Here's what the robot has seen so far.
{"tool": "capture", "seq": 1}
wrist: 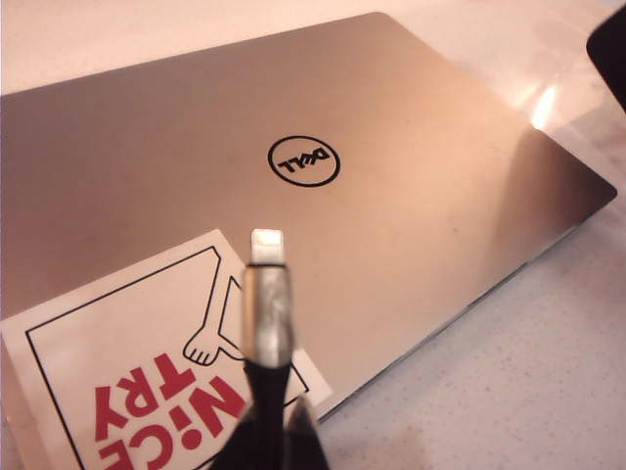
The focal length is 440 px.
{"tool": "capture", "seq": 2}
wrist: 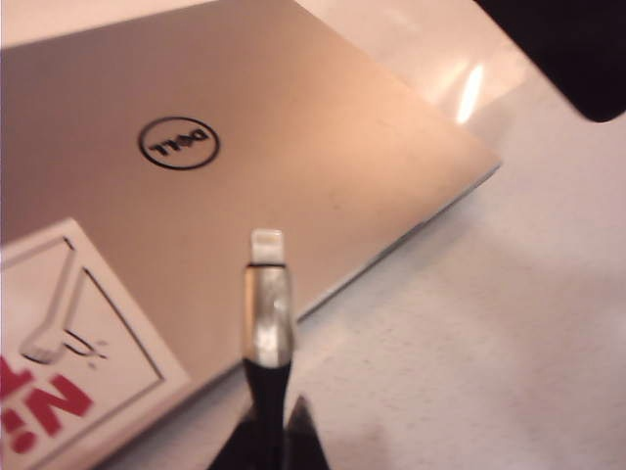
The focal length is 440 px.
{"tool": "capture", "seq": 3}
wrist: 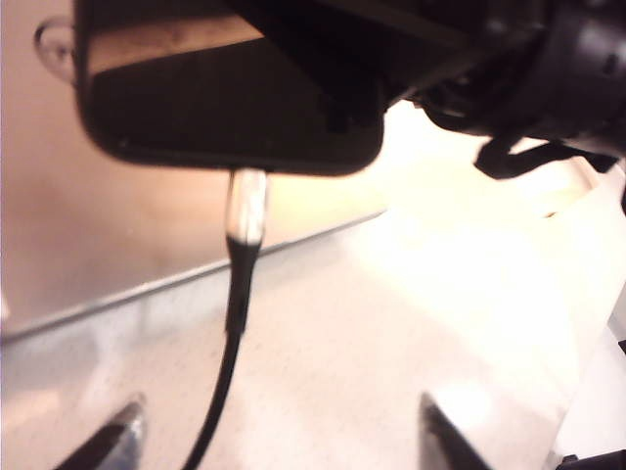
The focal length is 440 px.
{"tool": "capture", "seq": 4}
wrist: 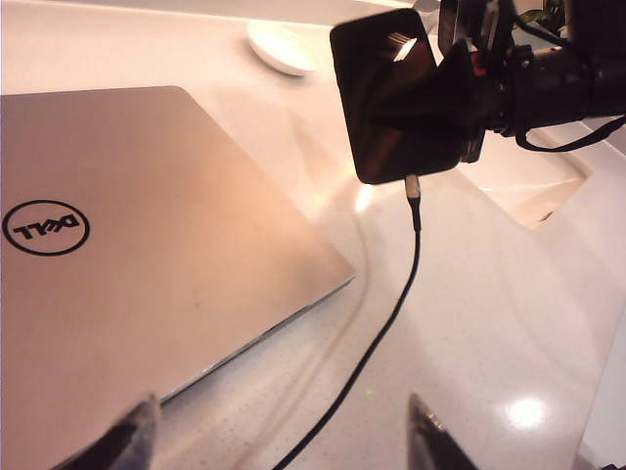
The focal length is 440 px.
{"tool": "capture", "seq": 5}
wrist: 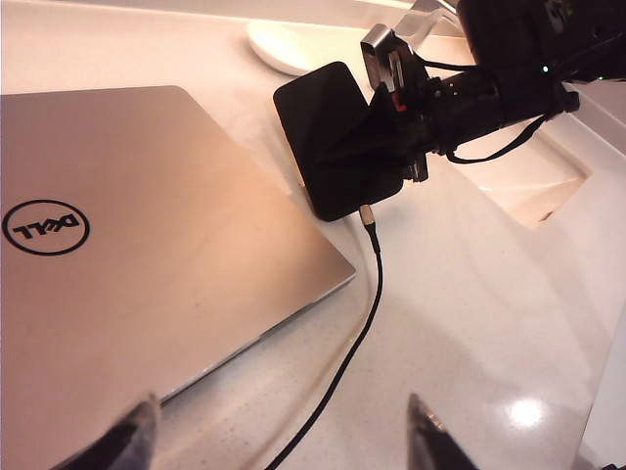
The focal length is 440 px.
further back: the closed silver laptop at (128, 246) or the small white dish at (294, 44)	small white dish
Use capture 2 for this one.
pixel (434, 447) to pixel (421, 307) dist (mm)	68
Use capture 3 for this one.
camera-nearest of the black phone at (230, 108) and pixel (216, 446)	black phone at (230, 108)
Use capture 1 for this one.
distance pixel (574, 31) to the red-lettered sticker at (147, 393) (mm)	519
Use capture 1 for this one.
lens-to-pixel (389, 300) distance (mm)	202
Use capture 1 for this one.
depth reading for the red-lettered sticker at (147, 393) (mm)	161
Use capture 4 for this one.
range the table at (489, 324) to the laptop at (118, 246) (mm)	306
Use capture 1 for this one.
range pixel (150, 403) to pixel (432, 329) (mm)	118
